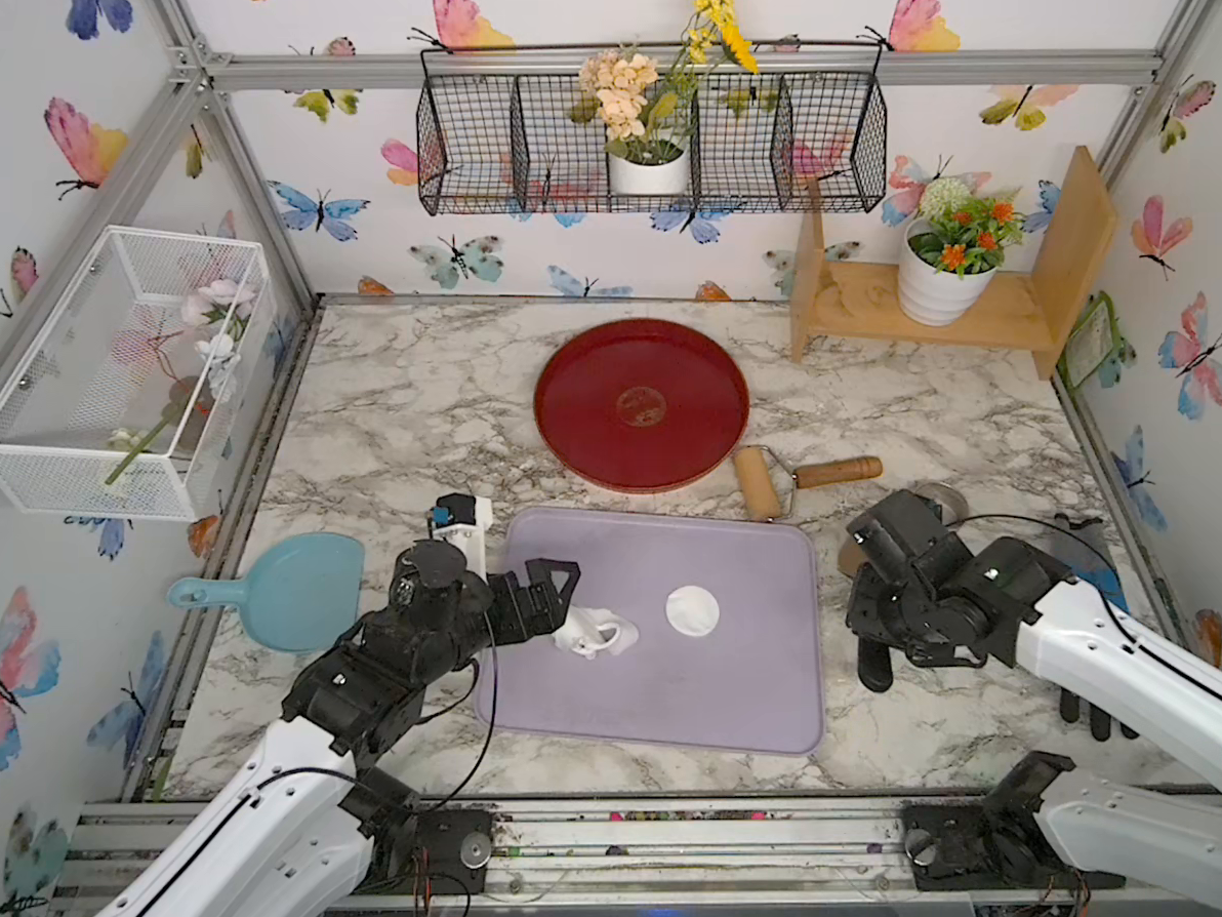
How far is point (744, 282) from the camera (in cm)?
123.7
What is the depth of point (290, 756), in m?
0.53
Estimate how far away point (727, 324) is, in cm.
121.1
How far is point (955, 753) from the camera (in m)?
0.82
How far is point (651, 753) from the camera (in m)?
0.81
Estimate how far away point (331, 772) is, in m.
0.53
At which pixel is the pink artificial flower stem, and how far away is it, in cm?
(226, 301), 77.2 cm
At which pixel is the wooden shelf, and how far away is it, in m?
(860, 304), 1.130 m
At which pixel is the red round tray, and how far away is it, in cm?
(638, 404), 110.5 cm
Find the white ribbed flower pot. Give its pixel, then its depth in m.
(929, 296), 1.059 m
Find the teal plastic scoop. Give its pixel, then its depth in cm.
(294, 593), 92.1 cm
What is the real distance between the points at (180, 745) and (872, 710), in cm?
74.4
